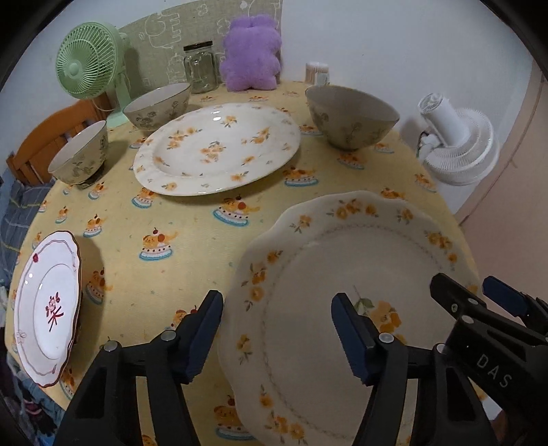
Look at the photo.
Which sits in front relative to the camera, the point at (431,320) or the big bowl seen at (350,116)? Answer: the point at (431,320)
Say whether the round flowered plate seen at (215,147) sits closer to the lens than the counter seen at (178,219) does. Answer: no
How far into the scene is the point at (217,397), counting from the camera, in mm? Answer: 111mm
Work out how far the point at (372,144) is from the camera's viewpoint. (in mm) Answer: 229mm
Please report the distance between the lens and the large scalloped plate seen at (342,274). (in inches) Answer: 6in
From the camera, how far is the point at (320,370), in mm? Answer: 118mm
